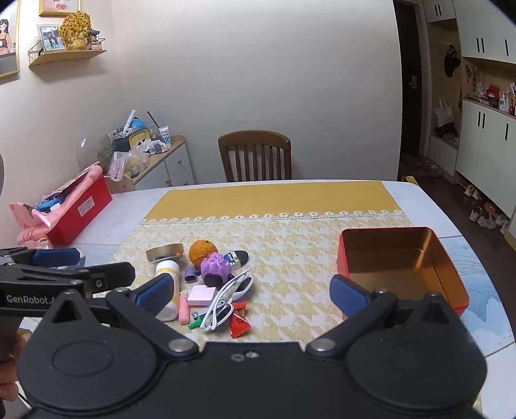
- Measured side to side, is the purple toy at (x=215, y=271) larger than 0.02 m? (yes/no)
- yes
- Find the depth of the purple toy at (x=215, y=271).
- Somewhere near 0.381 m.
